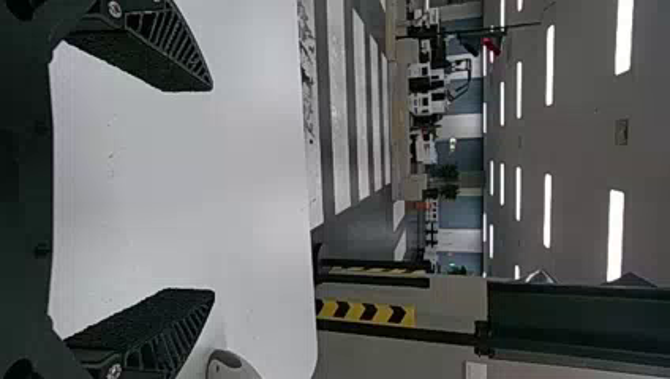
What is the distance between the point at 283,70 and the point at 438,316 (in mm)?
2083

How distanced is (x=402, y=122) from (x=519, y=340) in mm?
6382

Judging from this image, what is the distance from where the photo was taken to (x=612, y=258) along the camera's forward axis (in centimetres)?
351.8

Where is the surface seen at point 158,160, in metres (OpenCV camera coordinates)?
(-0.164, -0.025, 0.309)

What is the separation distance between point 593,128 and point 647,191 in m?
1.31

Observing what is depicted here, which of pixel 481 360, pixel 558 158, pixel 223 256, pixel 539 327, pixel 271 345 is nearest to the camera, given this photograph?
pixel 223 256

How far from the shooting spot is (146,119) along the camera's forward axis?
0.30 meters

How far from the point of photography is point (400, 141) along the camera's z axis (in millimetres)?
7225

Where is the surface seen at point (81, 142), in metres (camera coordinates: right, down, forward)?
(-0.185, -0.032, 0.243)

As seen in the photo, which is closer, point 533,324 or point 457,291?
point 533,324

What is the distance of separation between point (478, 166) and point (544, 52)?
4.77 metres

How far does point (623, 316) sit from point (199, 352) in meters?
1.57

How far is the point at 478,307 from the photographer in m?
2.29

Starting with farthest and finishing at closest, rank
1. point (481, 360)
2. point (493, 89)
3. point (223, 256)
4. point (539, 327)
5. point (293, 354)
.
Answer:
point (493, 89) → point (481, 360) → point (539, 327) → point (293, 354) → point (223, 256)

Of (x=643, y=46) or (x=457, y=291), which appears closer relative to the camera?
(x=457, y=291)

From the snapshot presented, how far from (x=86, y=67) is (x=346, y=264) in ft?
8.52

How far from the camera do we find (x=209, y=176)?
37.6cm

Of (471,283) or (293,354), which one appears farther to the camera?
(471,283)

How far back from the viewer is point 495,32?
225.41 inches

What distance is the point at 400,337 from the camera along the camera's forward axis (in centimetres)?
144.2

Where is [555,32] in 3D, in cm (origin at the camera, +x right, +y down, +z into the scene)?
(338.7, -245.7, 535.7)

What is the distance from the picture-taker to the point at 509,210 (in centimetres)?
887.5

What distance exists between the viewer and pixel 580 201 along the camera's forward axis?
4416 millimetres
